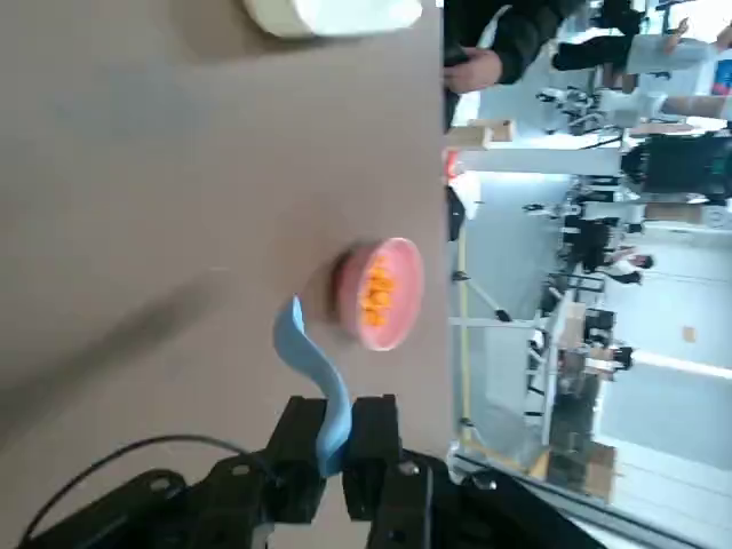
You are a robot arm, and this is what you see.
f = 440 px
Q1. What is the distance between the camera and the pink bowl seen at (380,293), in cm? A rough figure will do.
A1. I'd say 55 cm.

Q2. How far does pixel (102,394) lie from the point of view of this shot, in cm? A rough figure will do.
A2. Estimated at 30 cm.

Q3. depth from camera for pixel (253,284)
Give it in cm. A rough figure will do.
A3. Estimated at 40 cm.

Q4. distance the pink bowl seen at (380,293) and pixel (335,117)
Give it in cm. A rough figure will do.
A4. They're about 21 cm apart.

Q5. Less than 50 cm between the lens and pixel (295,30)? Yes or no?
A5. Yes

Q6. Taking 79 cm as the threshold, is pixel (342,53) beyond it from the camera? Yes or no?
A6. No

